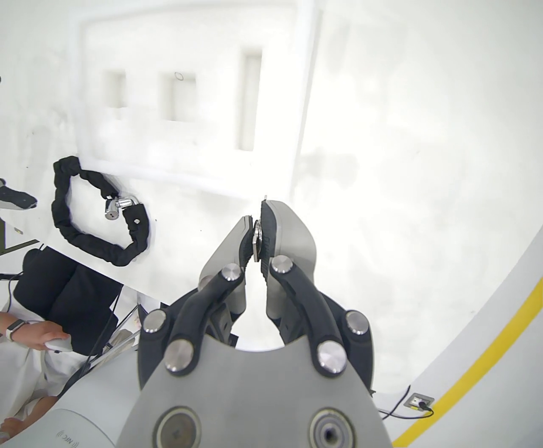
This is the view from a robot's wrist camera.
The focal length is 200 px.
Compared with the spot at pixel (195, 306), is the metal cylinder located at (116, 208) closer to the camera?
No
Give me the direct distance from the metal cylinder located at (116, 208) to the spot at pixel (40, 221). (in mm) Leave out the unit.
291
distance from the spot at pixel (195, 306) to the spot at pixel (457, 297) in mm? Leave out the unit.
342
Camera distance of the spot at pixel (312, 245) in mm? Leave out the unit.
92
